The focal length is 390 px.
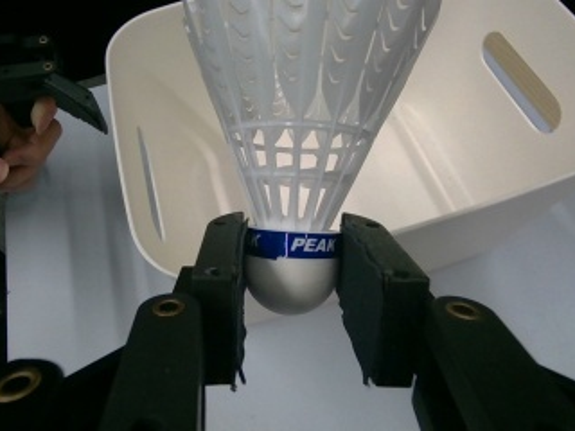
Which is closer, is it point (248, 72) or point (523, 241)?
point (248, 72)

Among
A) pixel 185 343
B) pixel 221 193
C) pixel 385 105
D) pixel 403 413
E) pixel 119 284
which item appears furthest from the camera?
pixel 221 193

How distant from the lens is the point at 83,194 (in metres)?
0.345

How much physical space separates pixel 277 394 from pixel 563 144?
0.245m

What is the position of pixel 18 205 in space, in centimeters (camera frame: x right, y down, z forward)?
(-24.8, -0.9, 33.8)

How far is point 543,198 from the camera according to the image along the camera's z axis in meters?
0.205

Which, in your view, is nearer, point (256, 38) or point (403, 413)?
point (256, 38)

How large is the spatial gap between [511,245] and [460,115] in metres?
0.113

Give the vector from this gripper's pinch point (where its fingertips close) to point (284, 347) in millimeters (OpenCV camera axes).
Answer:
(-1, 92, 179)

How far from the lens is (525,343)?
0.298 metres

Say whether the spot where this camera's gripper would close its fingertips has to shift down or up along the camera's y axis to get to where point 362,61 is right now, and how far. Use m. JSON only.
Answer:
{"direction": "up", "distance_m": 0.033}

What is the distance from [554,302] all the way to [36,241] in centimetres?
42.3

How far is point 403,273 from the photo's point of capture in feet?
0.243

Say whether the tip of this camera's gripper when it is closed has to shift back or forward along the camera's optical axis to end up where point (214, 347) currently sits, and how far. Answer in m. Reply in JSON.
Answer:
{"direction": "back", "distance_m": 0.040}

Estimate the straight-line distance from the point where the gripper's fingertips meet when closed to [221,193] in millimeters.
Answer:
239

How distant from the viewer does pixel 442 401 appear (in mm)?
64

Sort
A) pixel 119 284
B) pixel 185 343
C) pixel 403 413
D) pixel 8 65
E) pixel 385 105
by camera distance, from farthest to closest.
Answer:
pixel 119 284, pixel 403 413, pixel 8 65, pixel 385 105, pixel 185 343

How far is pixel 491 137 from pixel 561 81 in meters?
0.068

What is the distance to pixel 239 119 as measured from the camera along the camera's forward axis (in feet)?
0.240

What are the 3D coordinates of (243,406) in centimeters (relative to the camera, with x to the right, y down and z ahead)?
(-3.2, 13.6, 27.4)

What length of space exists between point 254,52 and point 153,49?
0.218 m

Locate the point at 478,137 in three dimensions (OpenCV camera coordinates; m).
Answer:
(0.150, -0.062, 0.321)

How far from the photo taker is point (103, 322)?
29.8 cm

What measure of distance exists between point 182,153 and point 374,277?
0.281 meters

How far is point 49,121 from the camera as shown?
243 millimetres

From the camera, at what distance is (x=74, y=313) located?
0.300m

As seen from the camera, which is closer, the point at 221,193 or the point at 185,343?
the point at 185,343
